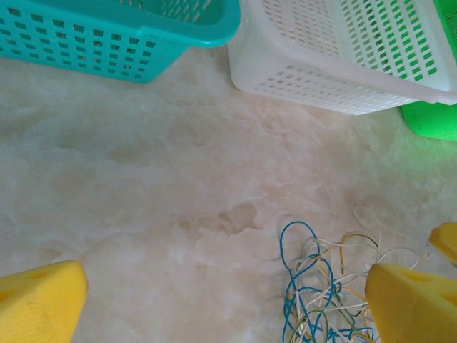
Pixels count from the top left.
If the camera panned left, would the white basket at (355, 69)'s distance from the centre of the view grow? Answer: Yes
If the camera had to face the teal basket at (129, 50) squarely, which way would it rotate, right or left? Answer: Left
